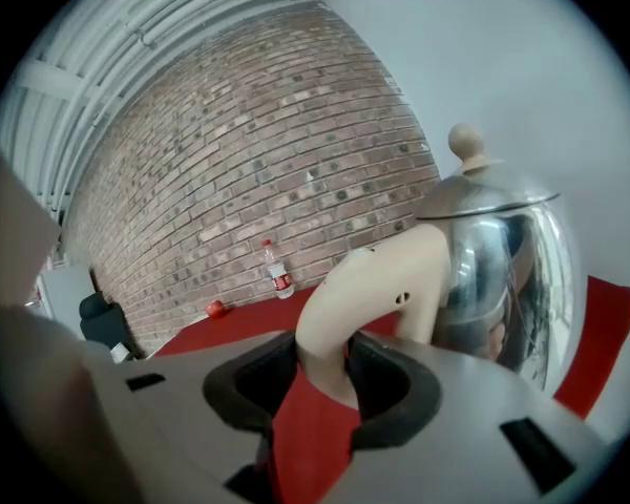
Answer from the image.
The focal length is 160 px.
Q1. If I drew a straight line from the cream handle at (354,294) to the point at (194,215), how long would it be?
A1. 0.781 m

Q2. Find the depth of the point at (324,160).
A2. 0.544 m

Q3. Depth estimate for the cream handle at (354,294), please.
A3. 0.079 m

Q4. How far into the scene is the point at (450,171), counting from the camera?
A4. 0.456 m

Q5. Estimate depth: the point at (338,213).
A5. 0.574 m

Q6. From this vantage point, how far off is the point at (416,171)?
A6. 0.529 m

Q7. Estimate how far from the lens the point at (207,212) is.
A7. 0.600 m

Q8. I'm checking: the point at (184,260) further than 1 m from the camera? (yes/no)
A8. no

